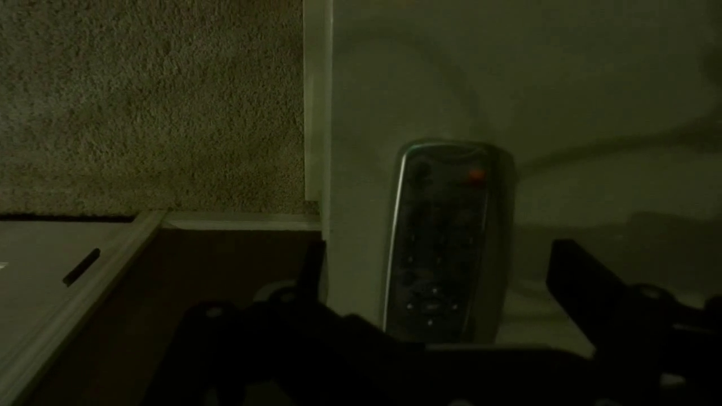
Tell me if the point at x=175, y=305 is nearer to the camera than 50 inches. Yes
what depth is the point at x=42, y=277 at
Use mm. 682 millimeters
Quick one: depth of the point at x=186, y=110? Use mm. 878 millimeters
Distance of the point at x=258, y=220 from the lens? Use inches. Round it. 37 inches
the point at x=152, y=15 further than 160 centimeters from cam No
